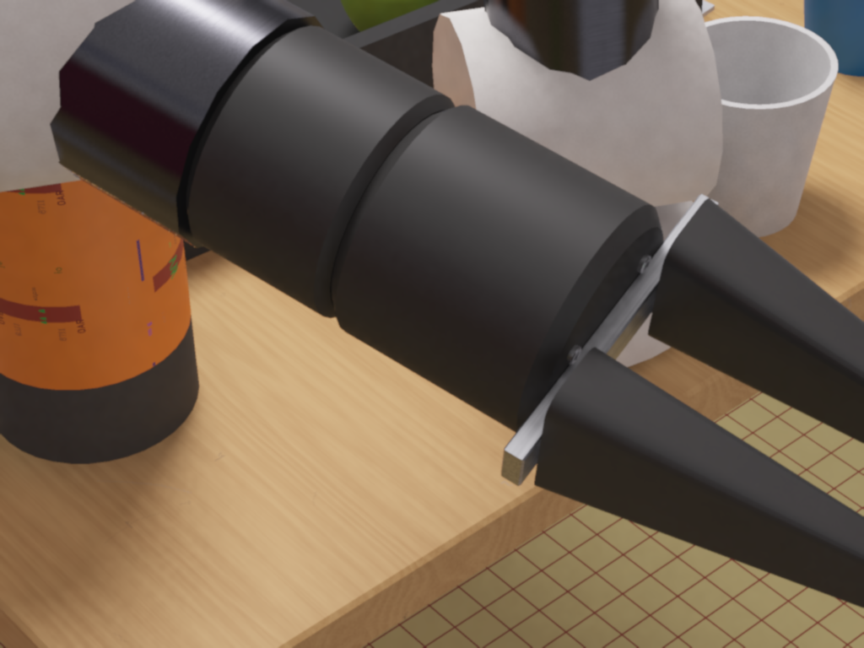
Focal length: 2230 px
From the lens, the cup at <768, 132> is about 96.4 cm away.
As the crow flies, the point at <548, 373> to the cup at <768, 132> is 44.5 cm.
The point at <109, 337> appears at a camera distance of 86.8 cm.
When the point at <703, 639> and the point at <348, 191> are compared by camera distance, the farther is the point at <703, 639>.
